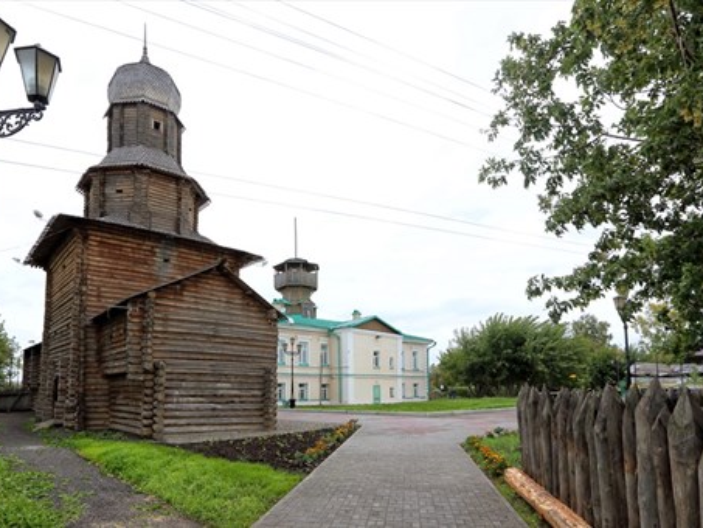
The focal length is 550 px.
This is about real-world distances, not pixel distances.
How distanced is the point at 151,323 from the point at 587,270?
12814mm

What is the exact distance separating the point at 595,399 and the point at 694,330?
212 cm

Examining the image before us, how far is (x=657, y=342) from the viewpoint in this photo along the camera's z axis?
8.80 metres

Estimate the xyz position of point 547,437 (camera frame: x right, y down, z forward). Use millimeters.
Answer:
(2470, 2197, 7191)

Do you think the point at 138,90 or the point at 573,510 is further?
the point at 138,90

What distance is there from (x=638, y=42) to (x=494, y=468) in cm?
723

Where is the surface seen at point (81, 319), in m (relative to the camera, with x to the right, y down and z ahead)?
(-9.46, 1.93, 18.93)

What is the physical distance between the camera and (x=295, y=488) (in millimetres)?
8465

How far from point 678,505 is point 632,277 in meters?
3.48

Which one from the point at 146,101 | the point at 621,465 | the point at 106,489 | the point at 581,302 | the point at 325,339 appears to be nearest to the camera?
the point at 621,465

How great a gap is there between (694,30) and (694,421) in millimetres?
3181

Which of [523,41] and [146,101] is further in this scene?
[146,101]

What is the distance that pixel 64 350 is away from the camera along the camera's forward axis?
2008 cm

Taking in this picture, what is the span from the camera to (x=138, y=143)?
77.8 feet

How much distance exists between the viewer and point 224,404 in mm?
17797

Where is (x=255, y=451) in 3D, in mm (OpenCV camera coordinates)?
(-2289, 4428, 13025)

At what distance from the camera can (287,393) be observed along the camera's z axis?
143ft

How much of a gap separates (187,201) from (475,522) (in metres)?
20.8

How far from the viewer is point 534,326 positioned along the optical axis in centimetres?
4911

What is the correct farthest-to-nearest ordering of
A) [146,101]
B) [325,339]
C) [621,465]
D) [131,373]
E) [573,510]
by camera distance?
1. [325,339]
2. [146,101]
3. [131,373]
4. [573,510]
5. [621,465]

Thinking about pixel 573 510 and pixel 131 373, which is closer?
pixel 573 510

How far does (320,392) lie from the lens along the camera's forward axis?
45830 mm

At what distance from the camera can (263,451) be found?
42.5 feet
